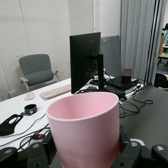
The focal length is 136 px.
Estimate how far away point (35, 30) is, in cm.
206.4
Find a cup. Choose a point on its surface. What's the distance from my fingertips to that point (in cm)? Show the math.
Where the fingertips would meet: at (89, 136), depth ≈ 16.4 cm
Cup: at (85, 131), depth ≈ 9.7 cm
Forward = object depth − fingertip depth = 9.7 − 16.4 = -6.7 cm
Right of the fingertips ≈ 0.1 cm
Down from the fingertips ≈ -2.9 cm
Total distance = √(forward² + right² + down²) = √((-6.7)² + 0.1² + (-2.9)²) = 7.3 cm
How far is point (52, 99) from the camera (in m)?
1.02
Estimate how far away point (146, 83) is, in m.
1.21
